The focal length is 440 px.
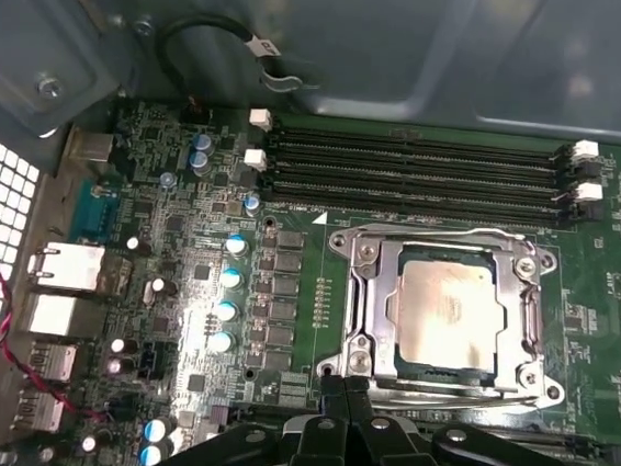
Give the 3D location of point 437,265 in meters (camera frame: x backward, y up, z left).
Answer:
(-0.185, -0.014, -0.054)

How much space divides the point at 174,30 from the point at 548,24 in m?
0.133

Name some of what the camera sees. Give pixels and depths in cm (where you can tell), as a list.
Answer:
- silver cpu cover [367,302]: 18.4 cm
- thin wire lever [483,230]

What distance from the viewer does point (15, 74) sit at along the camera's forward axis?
0.130 metres

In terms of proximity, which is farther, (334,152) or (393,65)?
(334,152)

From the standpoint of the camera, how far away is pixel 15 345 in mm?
159

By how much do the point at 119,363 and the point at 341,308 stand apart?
0.092m

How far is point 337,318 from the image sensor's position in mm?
187

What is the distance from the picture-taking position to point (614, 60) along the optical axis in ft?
0.520

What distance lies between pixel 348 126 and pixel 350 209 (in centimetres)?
4.2

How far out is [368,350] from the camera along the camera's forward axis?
0.589ft

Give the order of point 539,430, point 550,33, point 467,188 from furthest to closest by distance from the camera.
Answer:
point 467,188, point 539,430, point 550,33

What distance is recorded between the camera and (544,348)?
0.604 feet

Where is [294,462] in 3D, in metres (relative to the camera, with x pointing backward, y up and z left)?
(-0.095, -0.050, 0.003)

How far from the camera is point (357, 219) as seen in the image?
0.198m

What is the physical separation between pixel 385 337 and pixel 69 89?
0.148 metres

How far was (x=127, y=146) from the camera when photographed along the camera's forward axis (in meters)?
0.207

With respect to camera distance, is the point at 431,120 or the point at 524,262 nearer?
the point at 524,262
